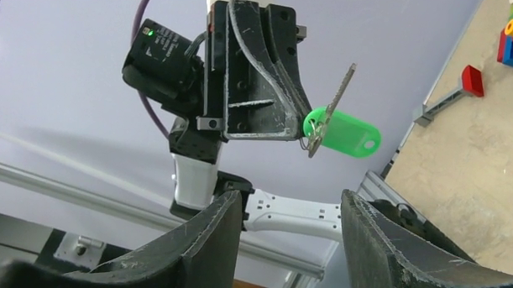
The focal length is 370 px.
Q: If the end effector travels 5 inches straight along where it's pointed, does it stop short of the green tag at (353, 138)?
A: no
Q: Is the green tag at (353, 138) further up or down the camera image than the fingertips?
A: up
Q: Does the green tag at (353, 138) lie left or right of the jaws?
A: right
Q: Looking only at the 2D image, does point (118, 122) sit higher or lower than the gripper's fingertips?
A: higher
